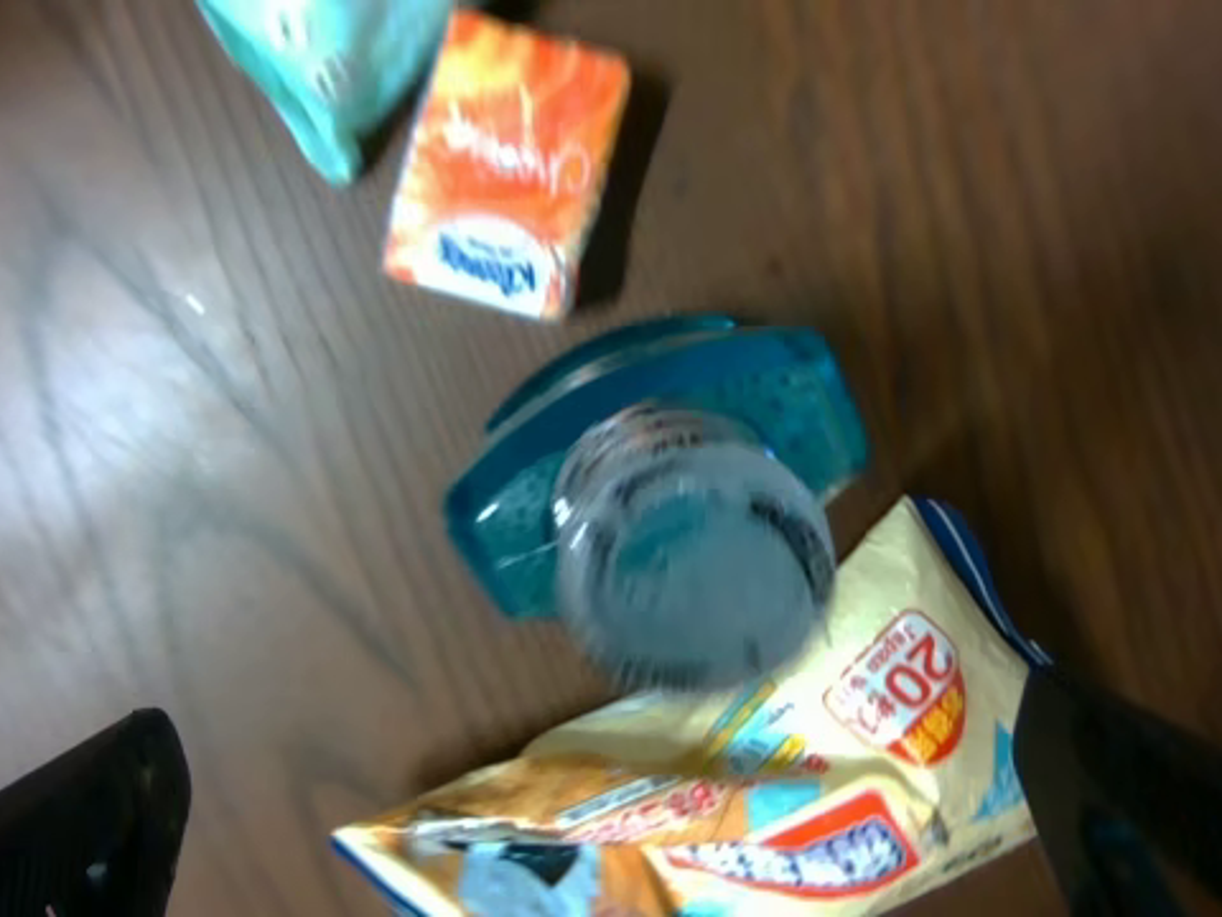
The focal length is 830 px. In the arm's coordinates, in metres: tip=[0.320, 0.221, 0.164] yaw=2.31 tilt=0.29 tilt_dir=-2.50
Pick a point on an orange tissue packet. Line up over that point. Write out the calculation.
Orange tissue packet: at (515, 128)
Spot straight below the gripper: (559, 489)
Offset right in the picture ≈ -0.012 m
Offset up in the picture ≈ 0.104 m
Picture right, in the arm's axes = (cos(yaw), sin(yaw)) = (cos(2.31), sin(2.31)) = (-0.674, 0.739)
Picture up, in the arm's axes = (-sin(yaw), cos(yaw)) = (-0.739, -0.674)
Move = offset right × picture right + offset up × picture up = -0.012 × (-0.674, 0.739) + 0.104 × (-0.739, -0.674) = (-0.069, -0.079) m
New position = tip + move = (0.320, 0.221) + (-0.069, -0.079) = (0.251, 0.142) m
Distance to move = √((-0.069)² + (-0.079)²) = 0.105 m
Lined up to begin with (within 0.02 m)? 0.105 ≥ 0.02, so no
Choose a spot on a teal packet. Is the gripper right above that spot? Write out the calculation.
Teal packet: at (334, 54)
Spot straight below the gripper: (559, 489)
Offset right in the picture ≈ -0.058 m
Offset up in the picture ≈ 0.120 m
Picture right, in the arm's axes = (cos(yaw), sin(yaw)) = (cos(2.31), sin(2.31)) = (-0.674, 0.739)
Picture up, in the arm's axes = (-sin(yaw), cos(yaw)) = (-0.739, -0.674)
Move = offset right × picture right + offset up × picture up = -0.058 × (-0.674, 0.739) + 0.120 × (-0.739, -0.674) = (-0.050, -0.124) m
New position = tip + move = (0.320, 0.221) + (-0.050, -0.124) = (0.270, 0.097) m
Distance to move = √((-0.050)² + (-0.124)²) = 0.134 m
Lined up (within 0.02 m)? 0.134 ≥ 0.02, so no
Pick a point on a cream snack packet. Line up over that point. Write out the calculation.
Cream snack packet: at (803, 793)
Spot straight below the gripper: (559, 489)
Offset right in the picture ≈ 0.066 m
Offset up in the picture ≈ -0.073 m
Picture right, in the arm's axes = (cos(yaw), sin(yaw)) = (cos(2.31), sin(2.31)) = (-0.674, 0.739)
Picture up, in the arm's axes = (-sin(yaw), cos(yaw)) = (-0.739, -0.674)
Move = offset right × picture right + offset up × picture up = 0.066 × (-0.674, 0.739) + (-0.073) × (-0.739, -0.674) = (0.009, 0.098) m
New position = tip + move = (0.320, 0.221) + (0.009, 0.098) = (0.329, 0.319) m
Distance to move = √(0.009² + 0.098²) = 0.098 m
Lined up to begin with (within 0.02 m)? 0.098 ≥ 0.02, so no
